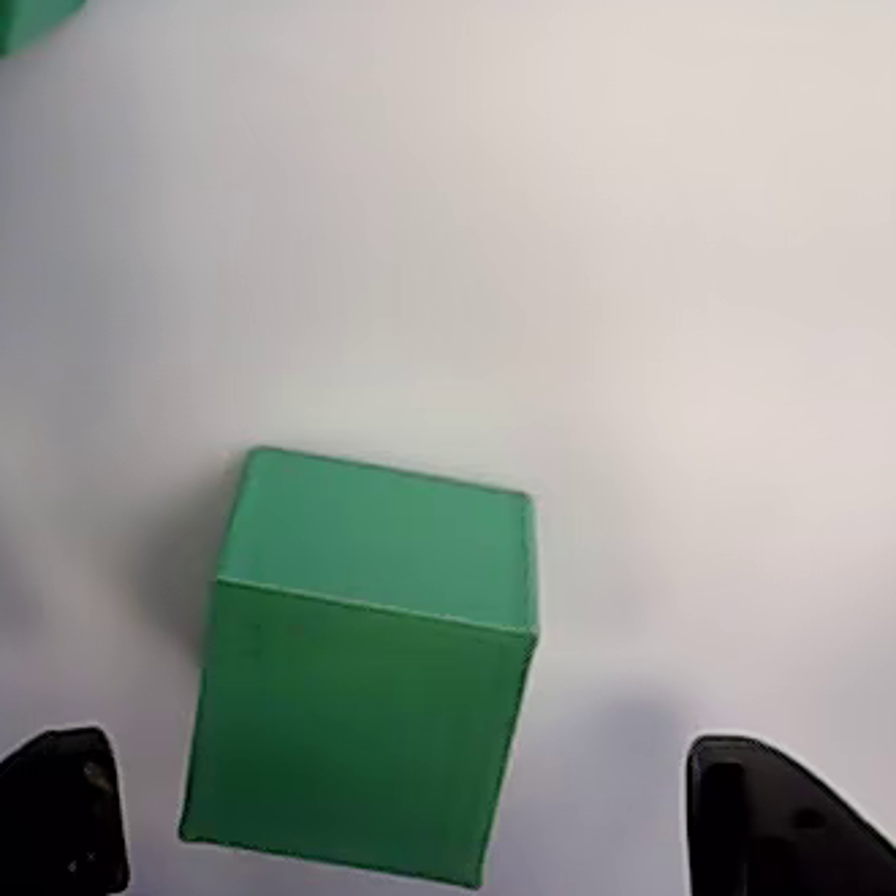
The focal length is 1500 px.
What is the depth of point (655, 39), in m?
0.10
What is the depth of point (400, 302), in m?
0.11
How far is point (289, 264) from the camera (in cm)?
11.0
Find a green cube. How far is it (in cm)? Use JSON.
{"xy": [370, 644], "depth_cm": 9.5}
